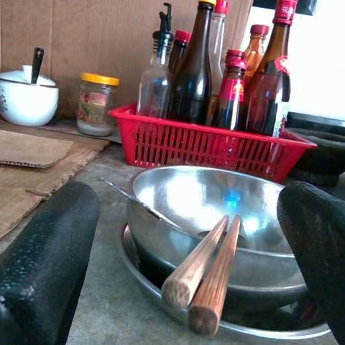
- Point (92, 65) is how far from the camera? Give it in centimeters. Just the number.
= 60.9
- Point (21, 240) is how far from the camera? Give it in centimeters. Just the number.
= 6.2
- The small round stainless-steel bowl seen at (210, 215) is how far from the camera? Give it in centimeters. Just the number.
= 25.2
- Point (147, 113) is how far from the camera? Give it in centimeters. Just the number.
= 43.9
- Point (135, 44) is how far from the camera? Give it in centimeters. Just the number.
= 59.4
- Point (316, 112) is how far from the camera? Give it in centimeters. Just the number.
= 64.4
